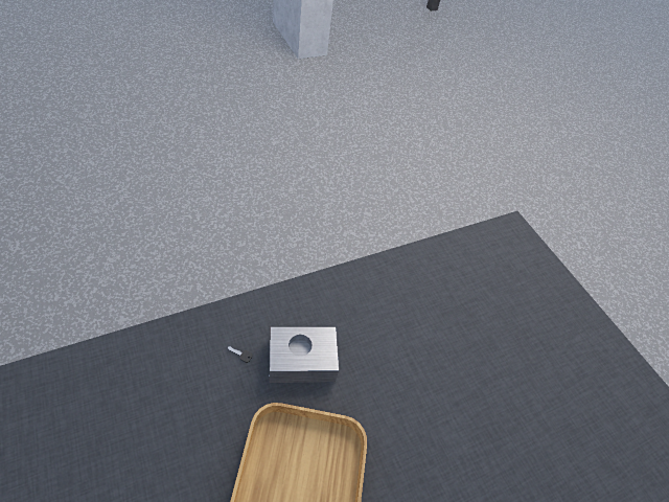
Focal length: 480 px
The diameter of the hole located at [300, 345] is 0.039 metres.
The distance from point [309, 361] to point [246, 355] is 0.116 metres.
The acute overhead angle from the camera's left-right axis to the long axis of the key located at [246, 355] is 25°.
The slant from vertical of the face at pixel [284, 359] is 90°.
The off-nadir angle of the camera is 38°.
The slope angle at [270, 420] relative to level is 1°.
